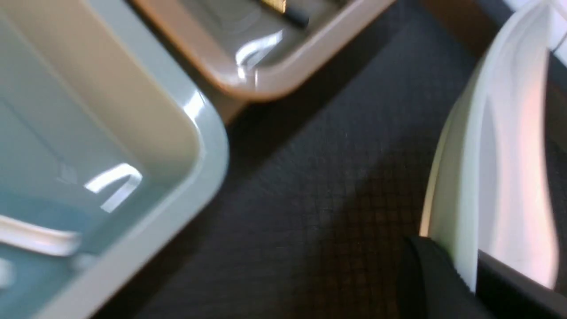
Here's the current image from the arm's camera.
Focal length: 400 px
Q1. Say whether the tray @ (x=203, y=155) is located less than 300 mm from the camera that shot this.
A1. Yes

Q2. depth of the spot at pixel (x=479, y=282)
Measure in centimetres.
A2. That's 9.3 cm.

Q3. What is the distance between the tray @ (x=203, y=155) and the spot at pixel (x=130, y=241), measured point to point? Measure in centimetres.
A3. 4.8 cm

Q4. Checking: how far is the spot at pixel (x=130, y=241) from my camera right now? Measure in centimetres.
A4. Roughly 16.9 cm.

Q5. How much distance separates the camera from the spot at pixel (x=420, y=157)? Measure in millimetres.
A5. It's about 309 mm away.

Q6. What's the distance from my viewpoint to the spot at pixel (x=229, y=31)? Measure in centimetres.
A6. That's 28.7 cm.

